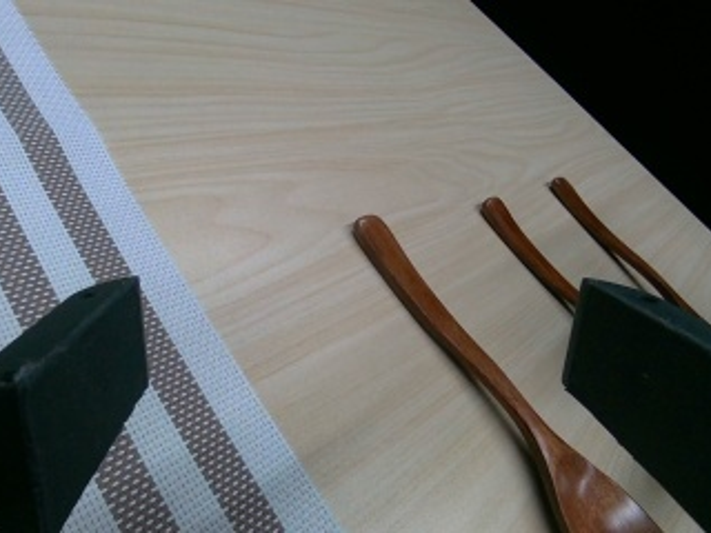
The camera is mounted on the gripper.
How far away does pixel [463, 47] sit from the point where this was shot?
446 mm

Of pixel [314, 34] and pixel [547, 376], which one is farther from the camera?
pixel [314, 34]

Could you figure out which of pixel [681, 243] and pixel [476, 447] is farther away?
pixel [681, 243]

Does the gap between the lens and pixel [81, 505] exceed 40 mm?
yes

